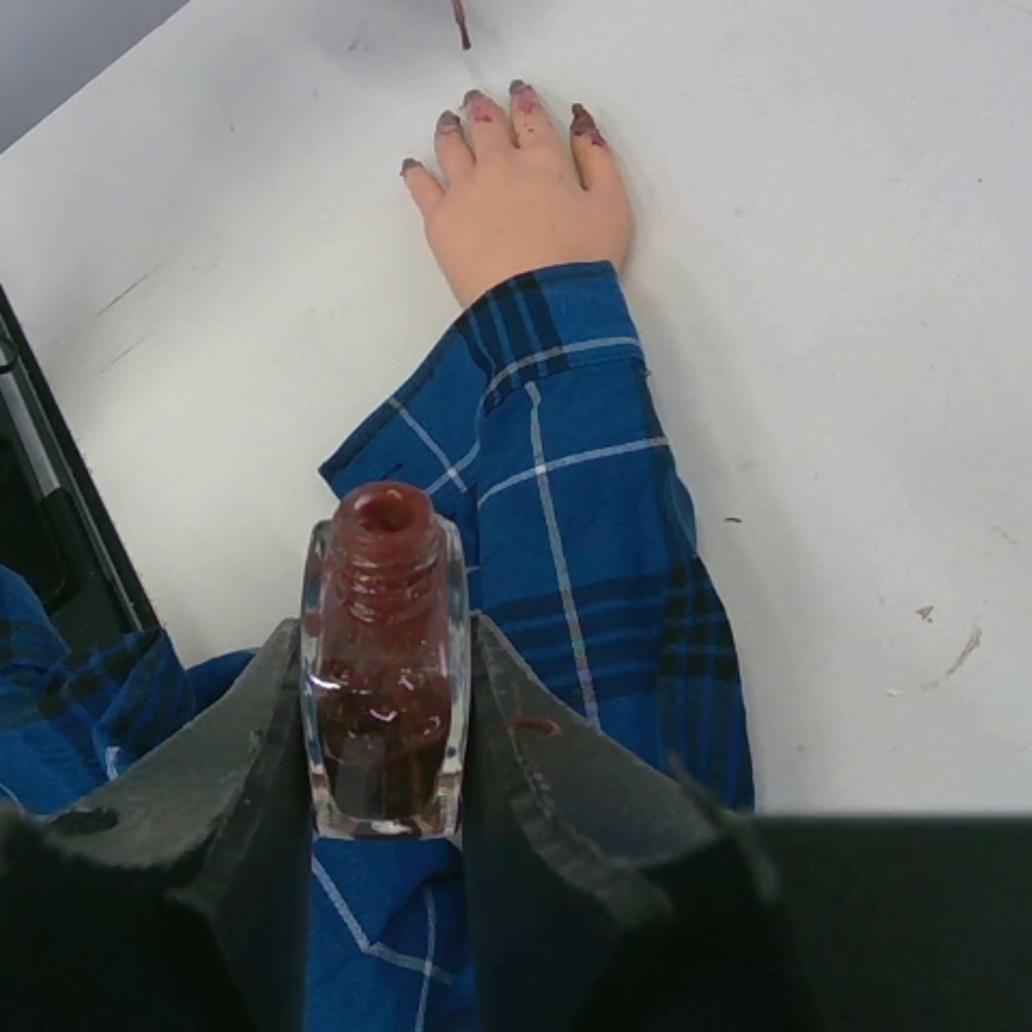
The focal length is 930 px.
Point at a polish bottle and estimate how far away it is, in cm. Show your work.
Location: (383, 628)
Edge pixels: (385, 484), (385, 837)
Apparent size = 837 - 484 = 353 px
True size: about 4.7 cm
Distance from the camera = focal length * true size / apparent size = 930 * 4.7 / 353 = 12.4 cm
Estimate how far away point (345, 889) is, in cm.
25.4
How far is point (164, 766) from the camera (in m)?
0.085
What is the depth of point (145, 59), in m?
0.614
